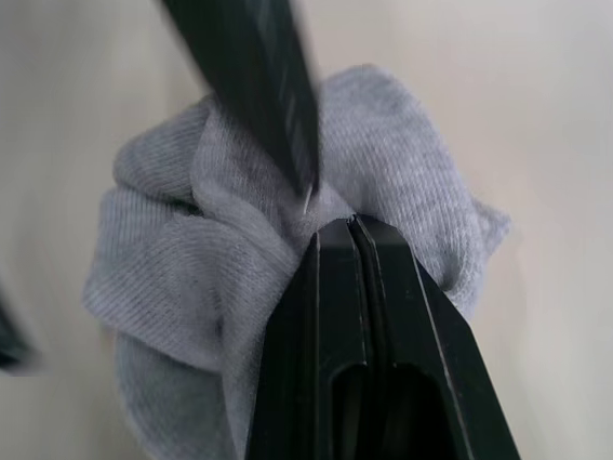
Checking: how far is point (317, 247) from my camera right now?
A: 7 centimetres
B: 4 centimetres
A: 7 centimetres
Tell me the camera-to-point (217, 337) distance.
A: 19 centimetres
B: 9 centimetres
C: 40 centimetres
B: 9 centimetres
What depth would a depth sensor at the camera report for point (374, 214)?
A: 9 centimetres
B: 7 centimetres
A: 9 centimetres
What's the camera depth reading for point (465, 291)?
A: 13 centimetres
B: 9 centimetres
B: 9 centimetres
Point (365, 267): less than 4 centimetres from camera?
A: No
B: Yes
A: No
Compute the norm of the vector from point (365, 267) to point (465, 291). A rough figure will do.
3 centimetres
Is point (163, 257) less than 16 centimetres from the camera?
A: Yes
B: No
A: Yes
